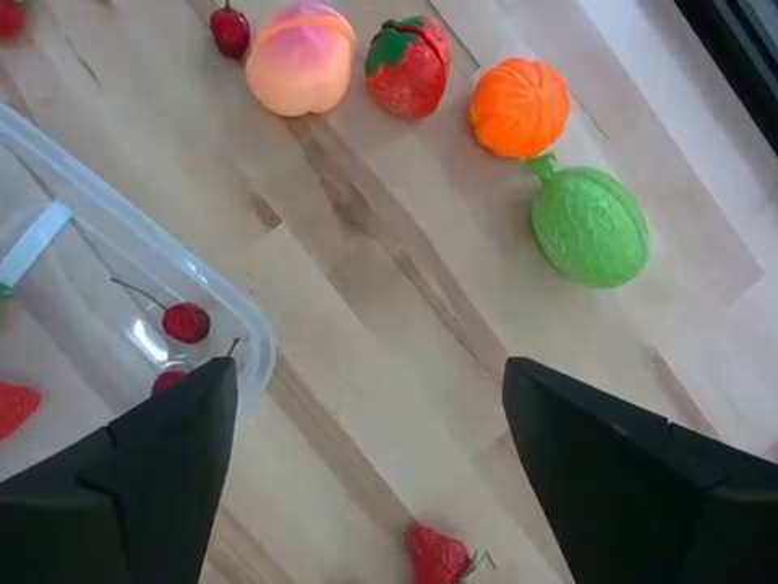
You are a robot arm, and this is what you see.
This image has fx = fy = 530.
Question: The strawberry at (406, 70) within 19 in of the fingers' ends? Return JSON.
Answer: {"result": true}

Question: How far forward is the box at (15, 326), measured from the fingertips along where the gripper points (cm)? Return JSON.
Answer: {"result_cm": 14.8}

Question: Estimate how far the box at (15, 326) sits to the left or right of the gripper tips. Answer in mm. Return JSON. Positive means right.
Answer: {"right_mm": -174}

